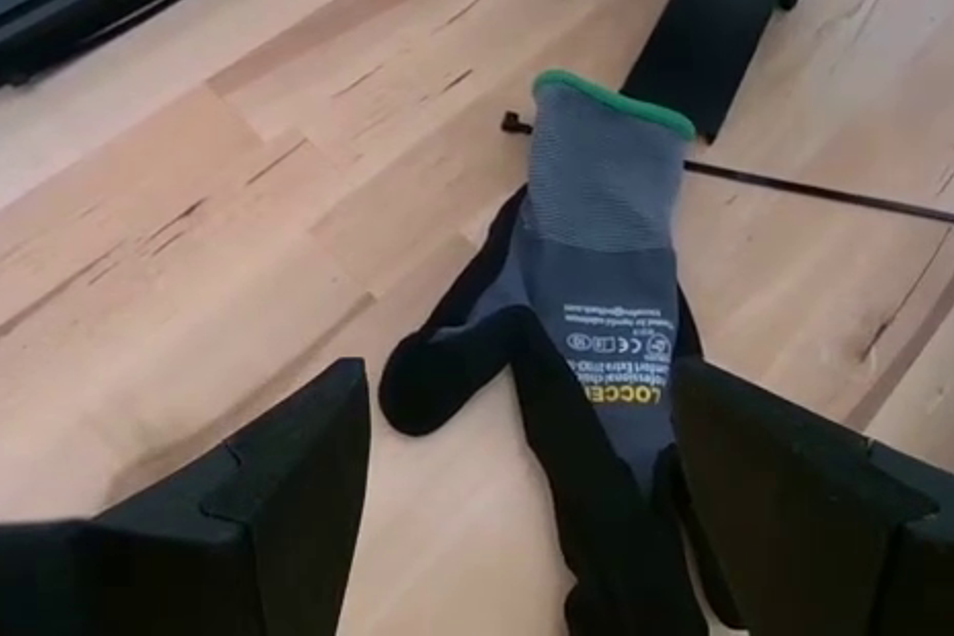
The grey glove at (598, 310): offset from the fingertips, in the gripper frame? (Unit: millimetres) right 39 / down 47 / forward 142
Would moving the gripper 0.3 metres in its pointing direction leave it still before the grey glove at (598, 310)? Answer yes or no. no
